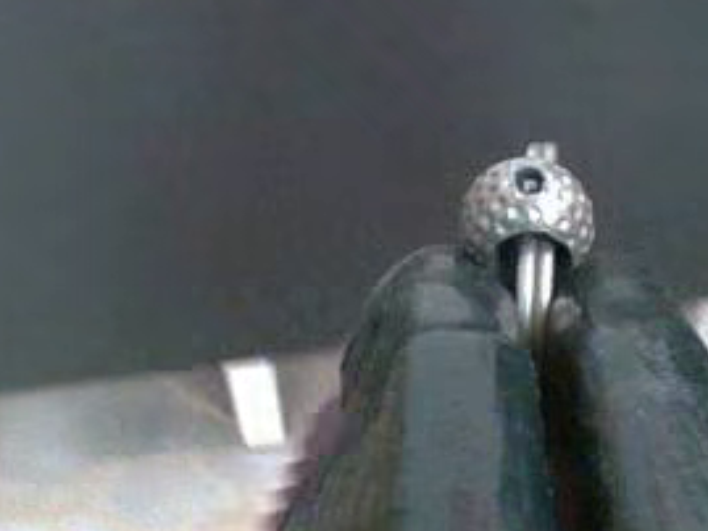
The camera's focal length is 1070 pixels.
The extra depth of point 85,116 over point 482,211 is 0.475 m.
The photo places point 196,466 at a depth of 0.927 m.
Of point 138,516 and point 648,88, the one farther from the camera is point 138,516.
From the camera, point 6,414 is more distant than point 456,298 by 0.906 m.
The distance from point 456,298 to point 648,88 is 0.555 m.
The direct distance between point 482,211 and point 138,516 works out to 0.849 m.
